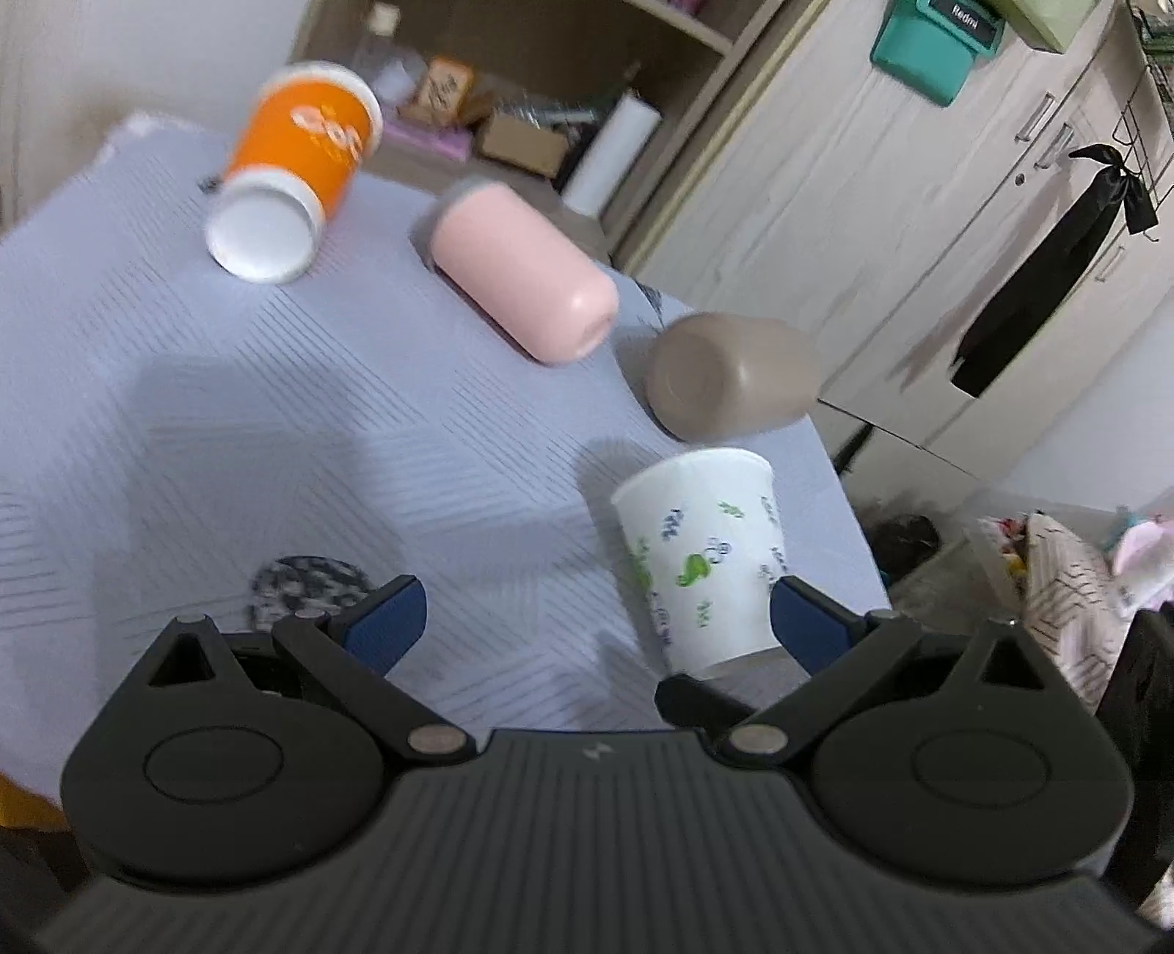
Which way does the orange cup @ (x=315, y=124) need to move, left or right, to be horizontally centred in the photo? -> right
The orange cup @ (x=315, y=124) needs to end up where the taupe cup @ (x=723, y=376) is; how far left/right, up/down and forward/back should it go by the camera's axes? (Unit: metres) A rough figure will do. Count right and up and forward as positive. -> (+0.21, -0.13, +0.06)
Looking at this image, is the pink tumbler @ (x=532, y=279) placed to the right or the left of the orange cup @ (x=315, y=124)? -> right
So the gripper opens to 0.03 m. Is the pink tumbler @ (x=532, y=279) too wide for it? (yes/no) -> yes
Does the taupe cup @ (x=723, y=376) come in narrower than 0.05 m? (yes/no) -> no
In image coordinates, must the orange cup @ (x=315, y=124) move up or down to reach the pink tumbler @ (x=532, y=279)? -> down
